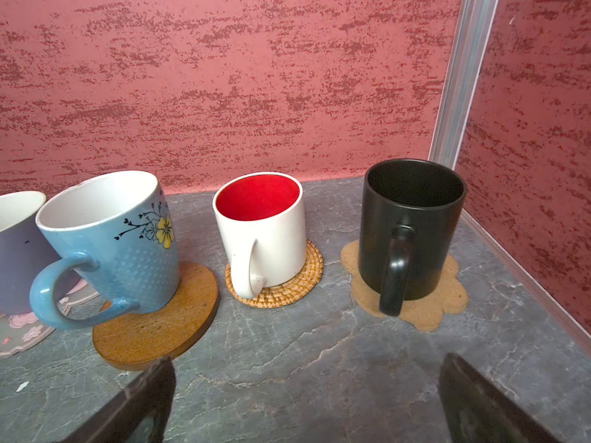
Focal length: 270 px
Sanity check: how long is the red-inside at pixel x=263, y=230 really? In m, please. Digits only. 0.112
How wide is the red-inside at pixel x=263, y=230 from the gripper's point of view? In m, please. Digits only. 0.076
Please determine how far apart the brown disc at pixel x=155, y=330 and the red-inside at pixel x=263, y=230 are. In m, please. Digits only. 0.128
